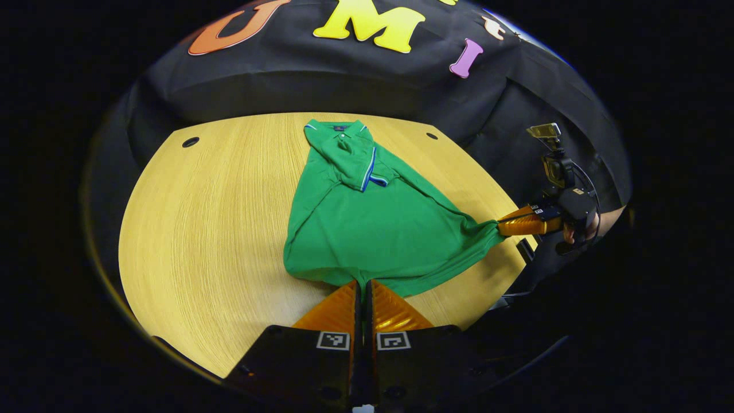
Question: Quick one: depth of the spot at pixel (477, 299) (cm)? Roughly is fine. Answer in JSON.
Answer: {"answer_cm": 23}

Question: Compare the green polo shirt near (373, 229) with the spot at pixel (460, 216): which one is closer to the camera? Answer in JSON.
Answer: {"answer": "green polo shirt near (373, 229)"}

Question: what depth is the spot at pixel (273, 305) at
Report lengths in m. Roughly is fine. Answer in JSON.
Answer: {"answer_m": 0.16}

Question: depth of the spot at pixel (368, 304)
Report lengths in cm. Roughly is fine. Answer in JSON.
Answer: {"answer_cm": 11}

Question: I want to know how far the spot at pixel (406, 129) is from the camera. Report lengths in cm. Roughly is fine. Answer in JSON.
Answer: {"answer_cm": 60}

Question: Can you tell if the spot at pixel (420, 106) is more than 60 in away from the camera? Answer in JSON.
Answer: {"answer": false}

